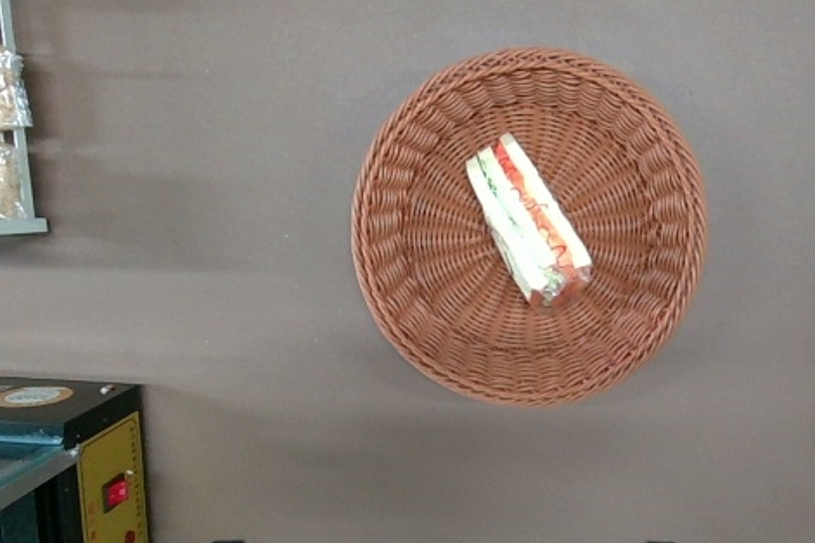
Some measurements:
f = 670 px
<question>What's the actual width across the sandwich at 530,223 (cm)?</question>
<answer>Around 5.5 cm, I'd say.</answer>
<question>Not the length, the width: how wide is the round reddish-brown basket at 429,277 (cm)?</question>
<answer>29.2 cm wide.</answer>
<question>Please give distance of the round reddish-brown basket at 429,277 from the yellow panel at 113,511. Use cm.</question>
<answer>approx 34.8 cm</answer>
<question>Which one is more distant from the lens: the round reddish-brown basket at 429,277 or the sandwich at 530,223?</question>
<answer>My answer is the round reddish-brown basket.</answer>
